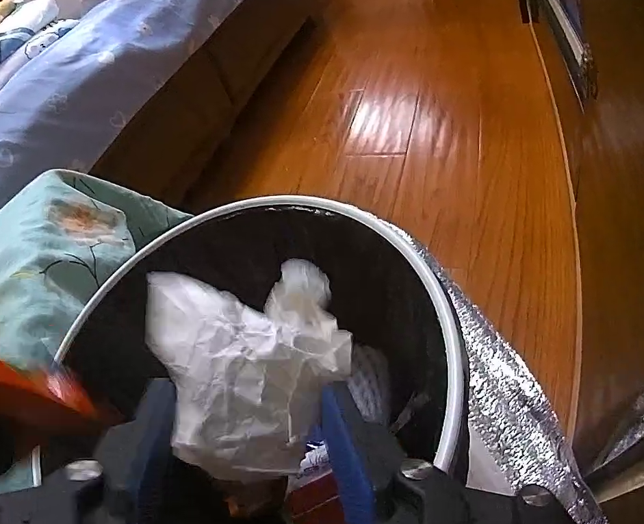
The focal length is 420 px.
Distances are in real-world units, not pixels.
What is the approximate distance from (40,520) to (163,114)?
3.178ft

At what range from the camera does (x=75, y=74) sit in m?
0.66

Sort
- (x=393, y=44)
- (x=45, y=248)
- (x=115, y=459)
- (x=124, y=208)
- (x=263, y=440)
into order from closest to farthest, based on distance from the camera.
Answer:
1. (x=115, y=459)
2. (x=263, y=440)
3. (x=45, y=248)
4. (x=124, y=208)
5. (x=393, y=44)

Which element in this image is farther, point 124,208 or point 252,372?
point 124,208

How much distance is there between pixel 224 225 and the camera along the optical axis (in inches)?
8.63

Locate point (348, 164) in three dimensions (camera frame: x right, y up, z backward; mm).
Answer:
(64, 222, -960)

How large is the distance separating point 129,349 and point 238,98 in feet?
3.50

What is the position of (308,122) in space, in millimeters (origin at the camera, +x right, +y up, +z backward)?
(-28, 379, -1119)

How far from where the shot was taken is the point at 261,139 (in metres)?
1.14

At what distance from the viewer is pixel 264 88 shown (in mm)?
1341

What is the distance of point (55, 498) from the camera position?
0.186 ft

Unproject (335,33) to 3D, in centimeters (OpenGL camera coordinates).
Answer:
(8.6, 87.2, -146.0)

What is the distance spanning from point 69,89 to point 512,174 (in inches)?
34.36

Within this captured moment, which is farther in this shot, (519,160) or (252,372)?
(519,160)

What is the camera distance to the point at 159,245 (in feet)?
0.73

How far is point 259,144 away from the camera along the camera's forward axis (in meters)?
1.13

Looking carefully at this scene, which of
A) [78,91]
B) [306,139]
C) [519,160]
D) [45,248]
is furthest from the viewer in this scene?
[306,139]

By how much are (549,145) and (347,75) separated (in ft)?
2.22

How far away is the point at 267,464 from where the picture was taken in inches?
4.45

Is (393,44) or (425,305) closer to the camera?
(425,305)

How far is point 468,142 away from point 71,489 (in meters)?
0.95

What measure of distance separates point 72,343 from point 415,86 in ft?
3.60

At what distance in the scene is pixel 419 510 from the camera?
2.74 inches
